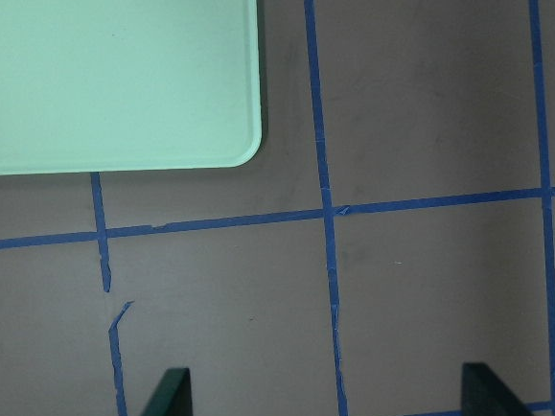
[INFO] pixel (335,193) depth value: 48.1 cm
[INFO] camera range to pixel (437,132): 47.5 cm
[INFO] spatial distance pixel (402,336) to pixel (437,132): 22.8 cm
